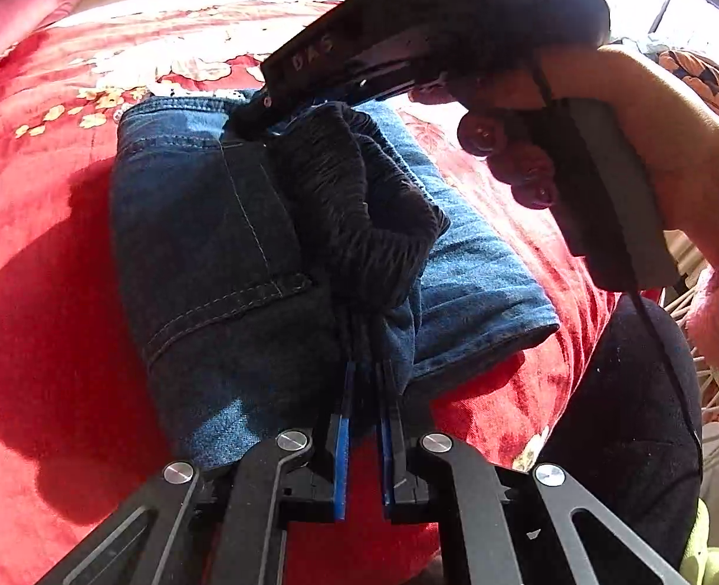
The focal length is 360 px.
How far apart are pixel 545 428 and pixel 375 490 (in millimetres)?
123

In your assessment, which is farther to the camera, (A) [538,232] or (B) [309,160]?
(A) [538,232]

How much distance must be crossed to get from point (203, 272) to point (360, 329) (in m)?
0.055

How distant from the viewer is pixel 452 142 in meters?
0.269

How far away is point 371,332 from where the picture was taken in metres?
0.123

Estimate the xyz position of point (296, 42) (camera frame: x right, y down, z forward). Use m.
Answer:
(-0.020, -0.081, 0.097)

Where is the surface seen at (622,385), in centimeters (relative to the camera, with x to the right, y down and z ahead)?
(19.5, 7.0, 21.3)

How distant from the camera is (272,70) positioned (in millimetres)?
107

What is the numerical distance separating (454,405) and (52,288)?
7.66 inches

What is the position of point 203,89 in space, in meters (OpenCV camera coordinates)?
(-0.130, -0.167, 0.247)

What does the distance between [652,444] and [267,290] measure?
25.3 cm

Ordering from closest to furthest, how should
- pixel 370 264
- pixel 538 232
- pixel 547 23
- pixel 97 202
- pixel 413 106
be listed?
pixel 547 23 → pixel 370 264 → pixel 97 202 → pixel 538 232 → pixel 413 106

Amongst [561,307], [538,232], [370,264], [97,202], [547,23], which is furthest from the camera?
[538,232]

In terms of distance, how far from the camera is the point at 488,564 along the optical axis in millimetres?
44

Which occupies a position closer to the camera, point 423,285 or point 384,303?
point 384,303

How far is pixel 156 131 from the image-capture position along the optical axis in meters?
0.137

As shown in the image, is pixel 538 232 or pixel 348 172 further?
pixel 538 232

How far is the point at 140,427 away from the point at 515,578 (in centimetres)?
12.8

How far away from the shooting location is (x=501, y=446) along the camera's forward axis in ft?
0.537

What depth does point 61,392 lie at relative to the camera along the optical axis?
0.105 m

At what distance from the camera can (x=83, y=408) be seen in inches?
4.19

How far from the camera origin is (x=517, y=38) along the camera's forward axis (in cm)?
7.7

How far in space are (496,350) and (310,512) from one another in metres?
0.114
